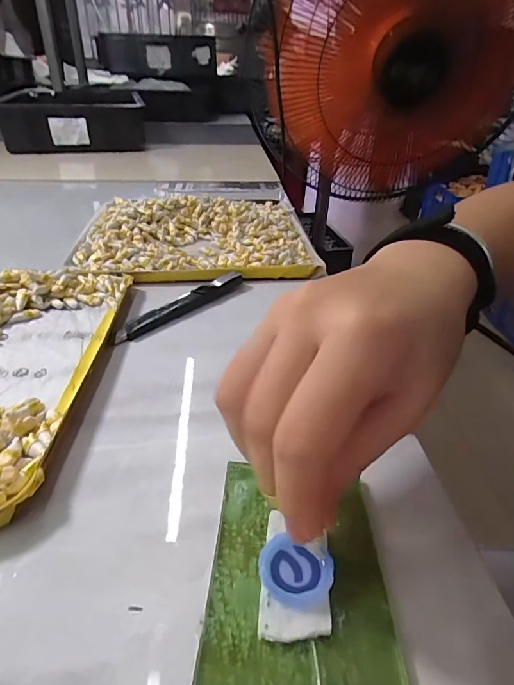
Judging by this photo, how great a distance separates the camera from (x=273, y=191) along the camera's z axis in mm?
664

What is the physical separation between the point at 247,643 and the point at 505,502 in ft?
3.811

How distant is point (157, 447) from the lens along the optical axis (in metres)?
0.219

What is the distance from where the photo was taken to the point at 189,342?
0.300 meters

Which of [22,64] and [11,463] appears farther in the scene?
[22,64]

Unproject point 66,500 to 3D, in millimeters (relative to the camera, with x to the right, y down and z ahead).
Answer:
(-86, 72, 190)

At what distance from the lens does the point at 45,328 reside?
12.08 inches

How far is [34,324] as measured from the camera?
1.027 feet

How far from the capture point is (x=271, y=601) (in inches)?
5.88

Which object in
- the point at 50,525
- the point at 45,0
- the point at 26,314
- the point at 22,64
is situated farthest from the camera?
the point at 22,64

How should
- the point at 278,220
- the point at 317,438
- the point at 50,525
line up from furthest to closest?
the point at 278,220 > the point at 50,525 > the point at 317,438

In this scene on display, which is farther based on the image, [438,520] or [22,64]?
[22,64]

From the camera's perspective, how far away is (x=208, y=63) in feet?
4.347

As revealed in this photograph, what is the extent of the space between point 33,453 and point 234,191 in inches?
21.66

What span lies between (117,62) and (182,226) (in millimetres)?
1133

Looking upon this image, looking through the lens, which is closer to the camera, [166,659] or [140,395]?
[166,659]

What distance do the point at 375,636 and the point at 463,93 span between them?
1.132 meters

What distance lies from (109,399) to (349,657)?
176 millimetres

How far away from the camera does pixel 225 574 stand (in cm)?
16.1

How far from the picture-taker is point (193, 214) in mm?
487

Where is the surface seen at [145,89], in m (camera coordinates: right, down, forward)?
(-0.331, -0.754, 1.244)

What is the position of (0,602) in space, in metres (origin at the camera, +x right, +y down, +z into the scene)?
(-0.094, 0.095, 0.153)

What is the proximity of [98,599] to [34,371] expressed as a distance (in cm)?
15.8
